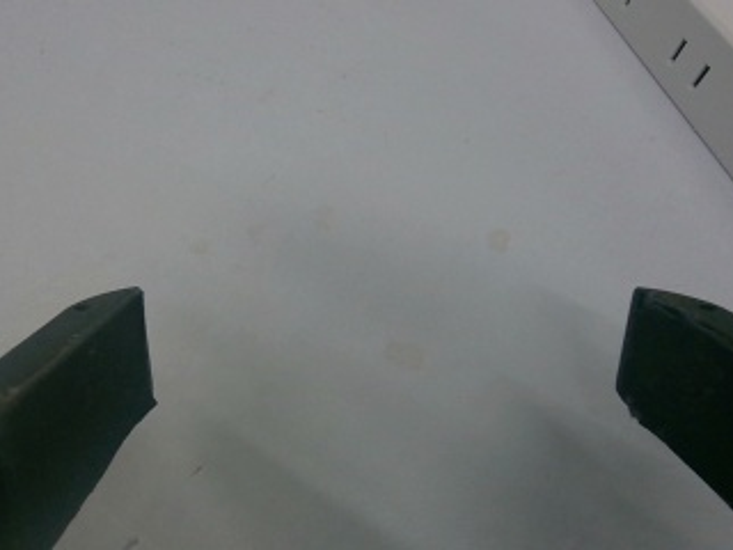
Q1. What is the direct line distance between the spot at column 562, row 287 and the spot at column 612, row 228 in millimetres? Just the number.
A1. 26

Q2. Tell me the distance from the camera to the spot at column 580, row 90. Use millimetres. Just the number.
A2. 170

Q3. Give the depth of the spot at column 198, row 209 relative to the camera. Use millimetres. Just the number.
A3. 138

